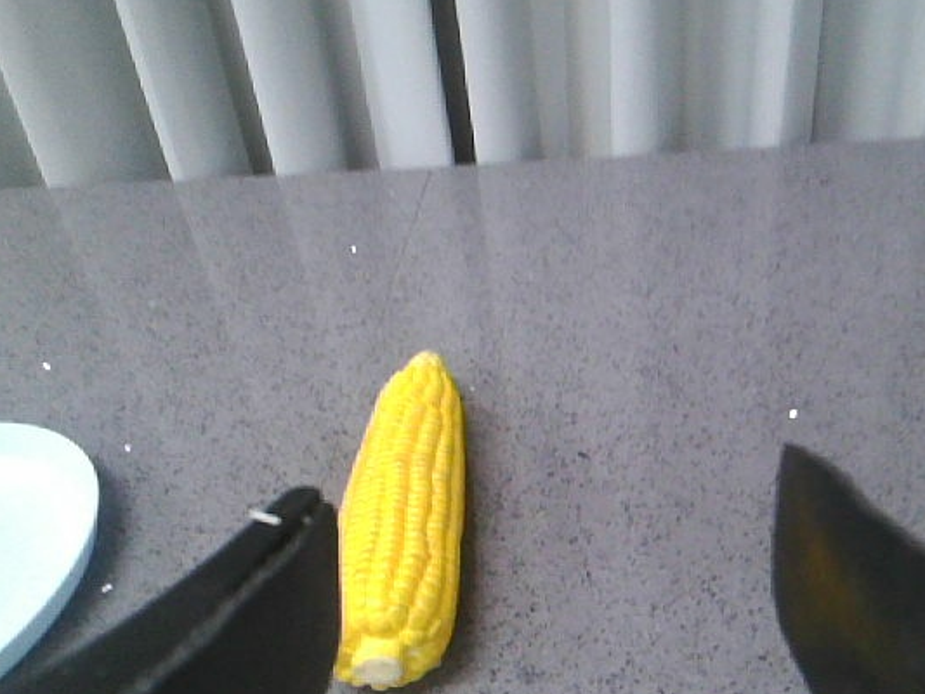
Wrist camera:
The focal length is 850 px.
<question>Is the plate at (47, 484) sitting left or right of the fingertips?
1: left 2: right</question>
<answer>1</answer>
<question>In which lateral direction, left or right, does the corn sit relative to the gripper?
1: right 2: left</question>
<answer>2</answer>
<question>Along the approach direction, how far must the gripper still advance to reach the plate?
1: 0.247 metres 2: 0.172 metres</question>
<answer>1</answer>
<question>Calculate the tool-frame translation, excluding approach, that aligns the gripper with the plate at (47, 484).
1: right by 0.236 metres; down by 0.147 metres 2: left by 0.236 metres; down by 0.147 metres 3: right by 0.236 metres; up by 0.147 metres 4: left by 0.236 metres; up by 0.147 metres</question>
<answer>2</answer>
